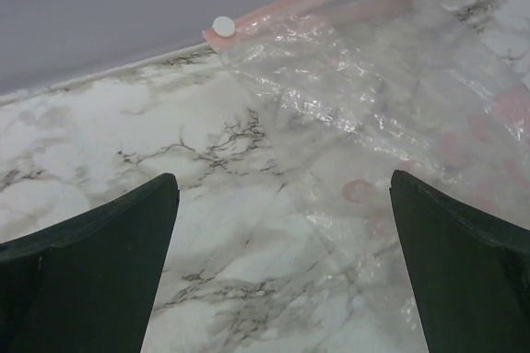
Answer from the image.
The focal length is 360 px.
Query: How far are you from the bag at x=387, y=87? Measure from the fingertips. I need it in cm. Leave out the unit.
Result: 23.1
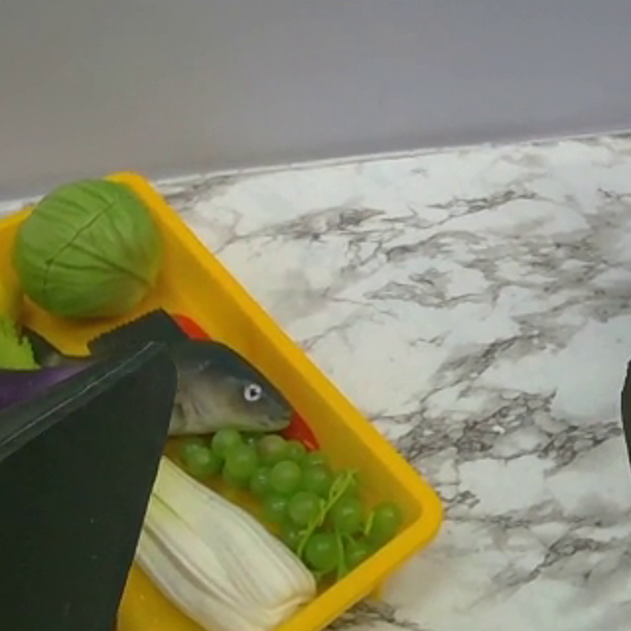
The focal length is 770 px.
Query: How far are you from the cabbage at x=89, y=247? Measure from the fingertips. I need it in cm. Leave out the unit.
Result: 41.5
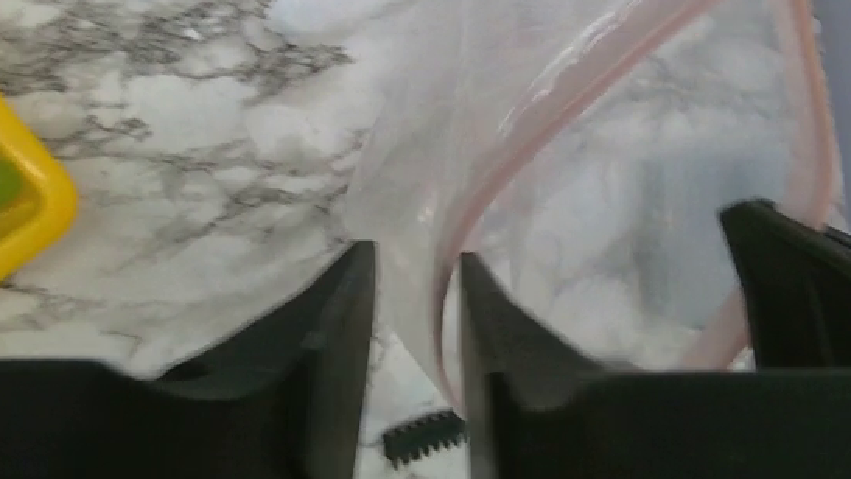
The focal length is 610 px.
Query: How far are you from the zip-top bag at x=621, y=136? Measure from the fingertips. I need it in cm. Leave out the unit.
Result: 37.5
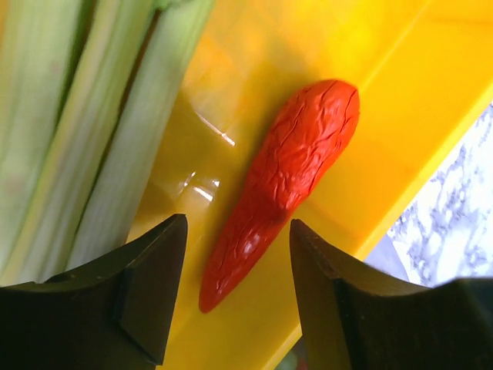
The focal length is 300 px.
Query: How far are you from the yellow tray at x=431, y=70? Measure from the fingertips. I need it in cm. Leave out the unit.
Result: 12.9
